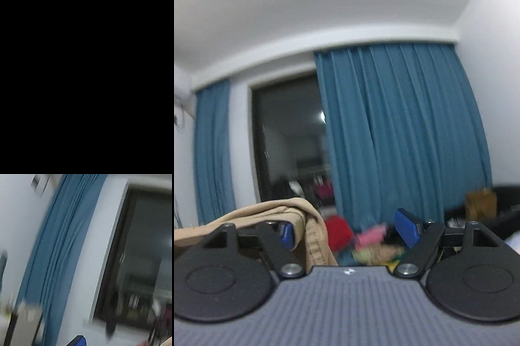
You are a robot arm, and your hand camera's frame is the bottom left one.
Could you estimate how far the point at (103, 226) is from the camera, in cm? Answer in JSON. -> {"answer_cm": 204.1}
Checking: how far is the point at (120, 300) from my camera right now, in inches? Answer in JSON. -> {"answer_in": 75.9}
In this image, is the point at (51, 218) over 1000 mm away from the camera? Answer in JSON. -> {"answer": true}
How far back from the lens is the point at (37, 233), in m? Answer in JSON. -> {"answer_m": 2.139}
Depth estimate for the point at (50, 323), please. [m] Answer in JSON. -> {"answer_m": 1.895}
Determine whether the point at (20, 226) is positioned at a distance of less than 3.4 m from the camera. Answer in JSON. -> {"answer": true}
